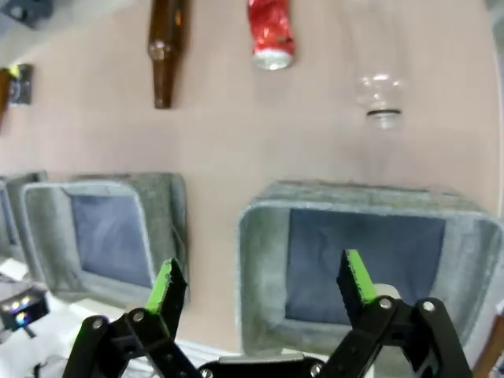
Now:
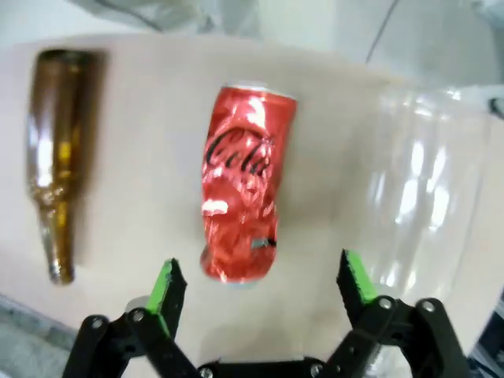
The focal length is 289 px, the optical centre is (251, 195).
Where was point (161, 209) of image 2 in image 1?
[228, 55]
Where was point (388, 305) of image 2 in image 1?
on the gripper
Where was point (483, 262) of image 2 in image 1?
[459, 60]
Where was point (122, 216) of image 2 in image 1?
[205, 67]
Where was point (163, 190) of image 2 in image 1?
[229, 45]
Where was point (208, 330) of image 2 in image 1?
[264, 133]
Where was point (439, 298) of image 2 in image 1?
[433, 87]
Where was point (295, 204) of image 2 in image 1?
[303, 34]
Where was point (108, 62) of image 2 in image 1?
out of view
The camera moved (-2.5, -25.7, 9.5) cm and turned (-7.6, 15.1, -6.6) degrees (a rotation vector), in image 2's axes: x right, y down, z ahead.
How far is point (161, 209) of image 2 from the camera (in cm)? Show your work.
Same point in image 1: (228, 55)
Lens distortion: too large to triangulate
Estimated depth ≈ 22.3 cm
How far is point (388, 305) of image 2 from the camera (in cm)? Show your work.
Same point in image 1: it moves with the camera, so can't triangulate
Estimated depth ≈ 10.0 cm
